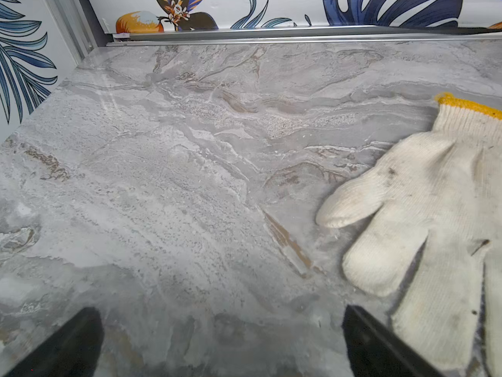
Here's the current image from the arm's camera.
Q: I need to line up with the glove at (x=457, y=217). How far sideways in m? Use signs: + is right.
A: +0.151
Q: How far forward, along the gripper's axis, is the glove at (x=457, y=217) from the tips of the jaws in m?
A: 0.074
